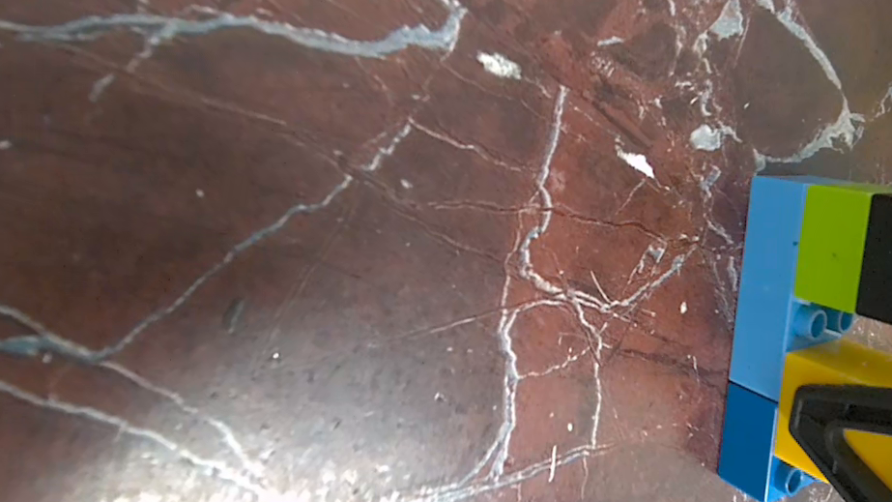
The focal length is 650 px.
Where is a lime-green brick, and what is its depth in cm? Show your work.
Position in the image: (835, 220)
Edges: (822, 304), (841, 186)
Size in the image = √((841 − 822)² + (304 − 186)²) = 120 px
Actual size ≈ 3.2 cm
Depth = focal length × actual size / size in the image = 650 × 3.2 / 120 = 17.3 cm
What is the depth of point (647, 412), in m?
0.194
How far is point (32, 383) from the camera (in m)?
0.106
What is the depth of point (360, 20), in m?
0.126
